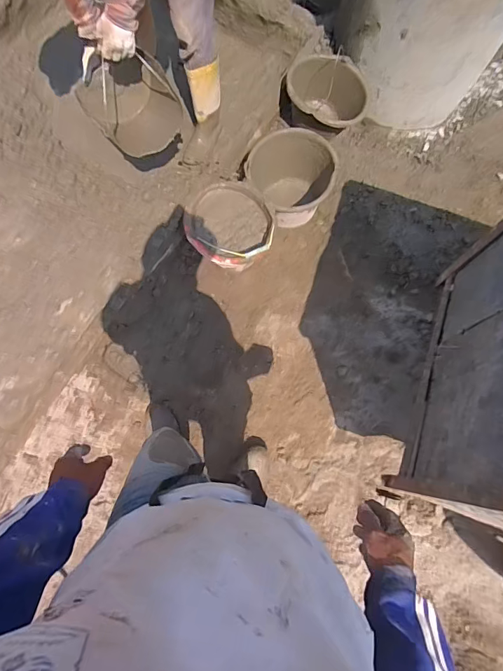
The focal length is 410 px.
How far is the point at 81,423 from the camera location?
1277 mm

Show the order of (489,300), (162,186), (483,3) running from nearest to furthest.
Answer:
(489,300)
(483,3)
(162,186)

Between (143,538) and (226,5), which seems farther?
(226,5)

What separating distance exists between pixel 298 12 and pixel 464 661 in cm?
226.4

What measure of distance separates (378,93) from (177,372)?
3.934 feet

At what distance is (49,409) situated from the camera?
4.044ft

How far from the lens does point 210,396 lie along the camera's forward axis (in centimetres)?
133.6

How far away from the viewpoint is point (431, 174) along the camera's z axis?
1.582 m

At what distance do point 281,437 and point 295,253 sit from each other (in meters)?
0.648

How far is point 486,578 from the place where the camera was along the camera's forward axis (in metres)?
1.219

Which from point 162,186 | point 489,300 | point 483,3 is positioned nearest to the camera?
point 489,300

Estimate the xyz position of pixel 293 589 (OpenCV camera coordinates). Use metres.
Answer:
(0.031, 0.187, 0.301)

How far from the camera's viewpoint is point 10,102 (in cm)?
173.1

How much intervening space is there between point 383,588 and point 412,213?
138.3 centimetres

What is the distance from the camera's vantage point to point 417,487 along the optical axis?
2.754 feet

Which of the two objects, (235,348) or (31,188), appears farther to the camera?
(31,188)

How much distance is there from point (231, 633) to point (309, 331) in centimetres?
118.4

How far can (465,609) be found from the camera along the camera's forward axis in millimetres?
1186

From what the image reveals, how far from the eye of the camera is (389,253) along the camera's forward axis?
4.935 ft

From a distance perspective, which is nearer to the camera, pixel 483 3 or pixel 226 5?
pixel 483 3

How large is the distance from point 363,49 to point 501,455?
137.6cm

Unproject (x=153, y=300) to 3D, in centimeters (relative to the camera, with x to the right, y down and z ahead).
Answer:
(-33.0, -11.7, 138.0)

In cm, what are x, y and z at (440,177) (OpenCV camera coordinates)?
(73.1, -61.2, 158.2)
